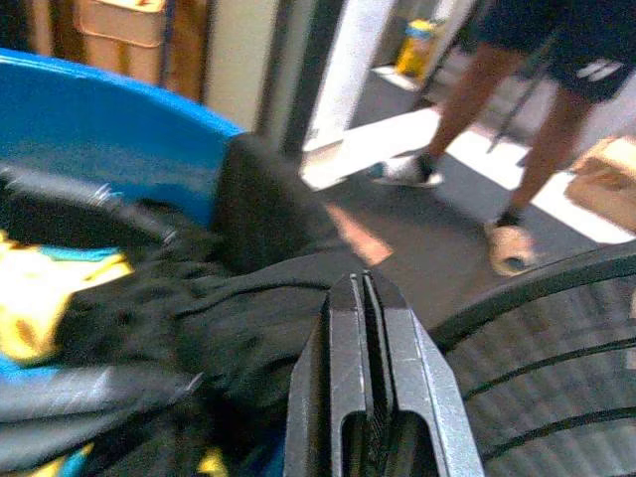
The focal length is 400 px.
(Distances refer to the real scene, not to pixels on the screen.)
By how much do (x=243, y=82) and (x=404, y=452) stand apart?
3.413 feet

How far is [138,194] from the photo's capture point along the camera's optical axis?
0.957ft

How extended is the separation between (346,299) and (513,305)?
0.098 m

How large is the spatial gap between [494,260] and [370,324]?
1157mm

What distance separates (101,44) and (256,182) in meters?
1.082

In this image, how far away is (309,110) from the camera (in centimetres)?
105.8

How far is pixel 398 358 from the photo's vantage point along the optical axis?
0.245ft

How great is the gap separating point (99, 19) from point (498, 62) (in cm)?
100.9

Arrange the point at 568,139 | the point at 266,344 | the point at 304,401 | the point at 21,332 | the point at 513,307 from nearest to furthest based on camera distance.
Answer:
the point at 304,401 < the point at 266,344 < the point at 513,307 < the point at 21,332 < the point at 568,139

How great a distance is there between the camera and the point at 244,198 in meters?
0.234

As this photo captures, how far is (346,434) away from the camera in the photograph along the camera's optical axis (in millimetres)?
65

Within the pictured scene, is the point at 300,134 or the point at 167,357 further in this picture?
the point at 300,134

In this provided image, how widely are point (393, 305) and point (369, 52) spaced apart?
1155 millimetres

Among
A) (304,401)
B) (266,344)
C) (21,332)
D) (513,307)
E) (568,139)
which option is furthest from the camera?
(568,139)

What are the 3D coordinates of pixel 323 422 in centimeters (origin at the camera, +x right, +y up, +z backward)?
(0.1, -3.0, -6.6)

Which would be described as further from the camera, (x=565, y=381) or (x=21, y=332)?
(x=21, y=332)

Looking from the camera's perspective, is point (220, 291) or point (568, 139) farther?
point (568, 139)

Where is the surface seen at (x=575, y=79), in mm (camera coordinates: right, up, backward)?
(588, 354, -907)

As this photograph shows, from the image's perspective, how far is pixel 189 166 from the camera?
26.8 cm

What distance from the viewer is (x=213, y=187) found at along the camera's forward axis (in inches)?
10.40

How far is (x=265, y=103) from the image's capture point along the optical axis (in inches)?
37.75

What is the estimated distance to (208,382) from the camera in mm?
142

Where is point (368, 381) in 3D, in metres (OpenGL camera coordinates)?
(0.009, -0.025, -0.070)
